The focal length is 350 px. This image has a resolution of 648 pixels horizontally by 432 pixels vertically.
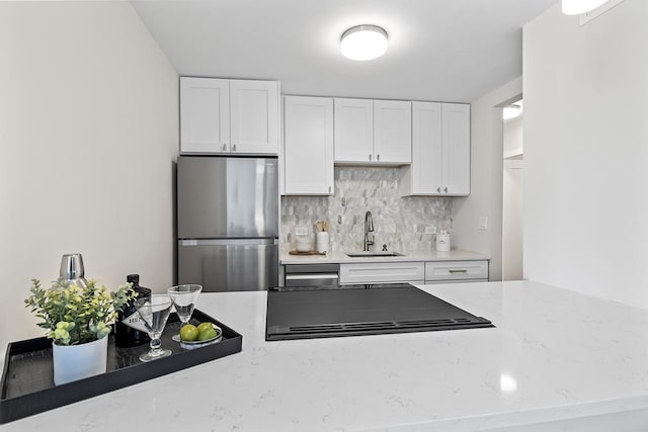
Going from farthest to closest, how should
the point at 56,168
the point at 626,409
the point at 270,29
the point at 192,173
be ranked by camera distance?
1. the point at 192,173
2. the point at 270,29
3. the point at 56,168
4. the point at 626,409

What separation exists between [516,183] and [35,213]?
4062mm

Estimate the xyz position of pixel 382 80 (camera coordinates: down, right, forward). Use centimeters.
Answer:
(-112, 48, 285)

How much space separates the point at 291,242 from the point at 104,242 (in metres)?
2.07

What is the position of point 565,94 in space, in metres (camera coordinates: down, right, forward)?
(-0.58, 1.16, 1.67)

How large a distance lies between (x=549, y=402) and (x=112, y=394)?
90 cm

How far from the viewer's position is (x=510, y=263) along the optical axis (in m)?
3.54

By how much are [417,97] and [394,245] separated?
149 cm

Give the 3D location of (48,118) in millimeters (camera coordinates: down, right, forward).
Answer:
(-326, -925, 1161)

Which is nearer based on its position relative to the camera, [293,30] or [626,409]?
[626,409]

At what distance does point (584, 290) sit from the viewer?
1564 millimetres

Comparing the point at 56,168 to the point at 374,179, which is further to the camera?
the point at 374,179

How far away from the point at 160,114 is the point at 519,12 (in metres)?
2.21

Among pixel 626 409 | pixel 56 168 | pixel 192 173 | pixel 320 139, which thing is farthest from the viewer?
pixel 320 139

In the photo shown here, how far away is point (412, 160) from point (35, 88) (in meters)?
2.88

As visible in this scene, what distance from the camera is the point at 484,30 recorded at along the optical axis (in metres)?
2.07

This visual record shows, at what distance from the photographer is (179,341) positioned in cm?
96

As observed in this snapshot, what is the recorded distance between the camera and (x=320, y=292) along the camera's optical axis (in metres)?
1.59

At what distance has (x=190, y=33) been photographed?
2.10 m

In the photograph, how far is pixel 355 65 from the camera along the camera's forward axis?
2553 mm

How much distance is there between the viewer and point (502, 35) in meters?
2.12

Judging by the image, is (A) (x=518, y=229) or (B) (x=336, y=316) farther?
(A) (x=518, y=229)

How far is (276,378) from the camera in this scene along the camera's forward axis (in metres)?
0.79
